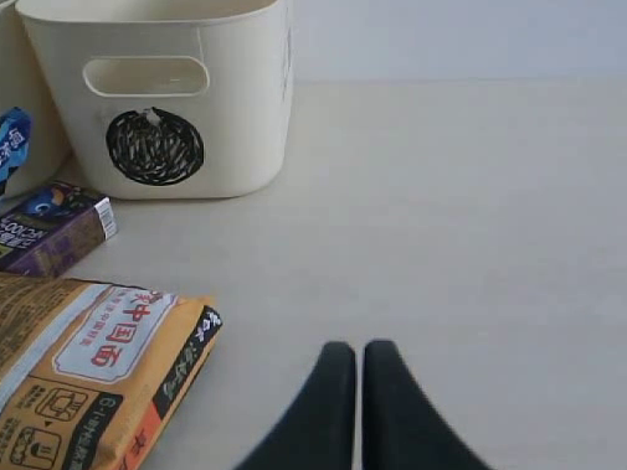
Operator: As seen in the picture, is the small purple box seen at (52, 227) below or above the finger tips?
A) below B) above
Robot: B
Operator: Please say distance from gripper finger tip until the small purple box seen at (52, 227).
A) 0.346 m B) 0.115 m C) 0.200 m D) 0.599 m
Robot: A
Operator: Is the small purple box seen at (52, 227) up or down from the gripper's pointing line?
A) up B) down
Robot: B
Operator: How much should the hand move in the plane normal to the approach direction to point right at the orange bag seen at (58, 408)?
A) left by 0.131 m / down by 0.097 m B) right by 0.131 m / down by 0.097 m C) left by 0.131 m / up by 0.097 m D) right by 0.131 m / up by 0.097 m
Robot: A
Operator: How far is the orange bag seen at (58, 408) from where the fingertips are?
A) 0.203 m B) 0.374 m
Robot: A
